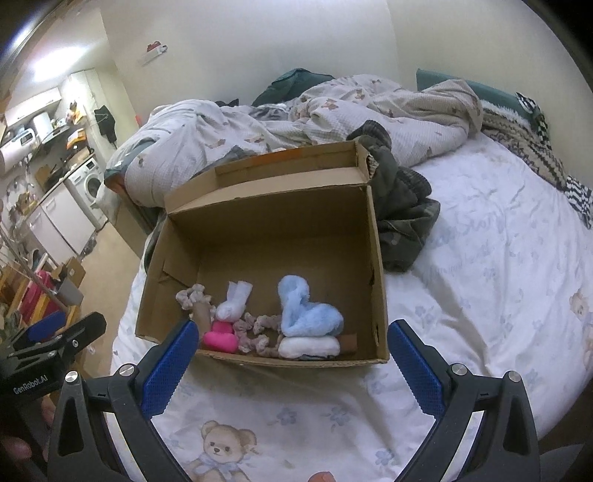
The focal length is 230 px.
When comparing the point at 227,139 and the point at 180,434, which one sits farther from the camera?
the point at 227,139

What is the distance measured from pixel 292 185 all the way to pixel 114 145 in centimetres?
355.0

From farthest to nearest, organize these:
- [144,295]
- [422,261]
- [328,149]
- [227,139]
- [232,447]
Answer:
1. [227,139]
2. [328,149]
3. [422,261]
4. [144,295]
5. [232,447]

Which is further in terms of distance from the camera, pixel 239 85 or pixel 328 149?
pixel 239 85

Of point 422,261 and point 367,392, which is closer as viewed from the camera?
point 367,392

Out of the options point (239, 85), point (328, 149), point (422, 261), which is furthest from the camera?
point (239, 85)

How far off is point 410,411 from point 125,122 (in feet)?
13.48

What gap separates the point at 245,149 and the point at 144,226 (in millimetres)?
400

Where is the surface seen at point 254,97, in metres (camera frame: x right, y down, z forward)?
(-0.285, -1.134, 1.313)

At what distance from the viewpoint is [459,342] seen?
0.705ft

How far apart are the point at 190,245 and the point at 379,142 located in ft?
1.12

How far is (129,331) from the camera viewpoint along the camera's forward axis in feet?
1.10

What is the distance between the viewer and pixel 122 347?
1.012 ft

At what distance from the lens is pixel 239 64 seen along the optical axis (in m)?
1.13

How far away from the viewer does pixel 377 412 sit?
0.592 feet

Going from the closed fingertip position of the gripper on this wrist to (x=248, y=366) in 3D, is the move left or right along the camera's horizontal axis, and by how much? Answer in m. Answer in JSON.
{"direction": "left", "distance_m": 0.058}

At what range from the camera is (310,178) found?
0.31 metres

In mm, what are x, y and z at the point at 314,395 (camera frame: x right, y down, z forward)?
(22, 154, 221)

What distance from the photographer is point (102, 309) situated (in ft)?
3.62

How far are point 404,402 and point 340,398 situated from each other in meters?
0.07

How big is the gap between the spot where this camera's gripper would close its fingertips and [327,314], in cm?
10.5

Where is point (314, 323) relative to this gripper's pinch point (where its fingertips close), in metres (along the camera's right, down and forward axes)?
(0.018, 0.029, 0.092)

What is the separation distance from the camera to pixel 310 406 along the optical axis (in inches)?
8.50

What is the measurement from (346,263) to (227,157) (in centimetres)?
36.3

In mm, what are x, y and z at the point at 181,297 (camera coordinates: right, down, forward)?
(-168, 59, 304)

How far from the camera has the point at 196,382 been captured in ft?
0.83

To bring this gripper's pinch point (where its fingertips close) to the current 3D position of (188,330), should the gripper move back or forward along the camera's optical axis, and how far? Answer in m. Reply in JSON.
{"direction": "back", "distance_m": 0.031}
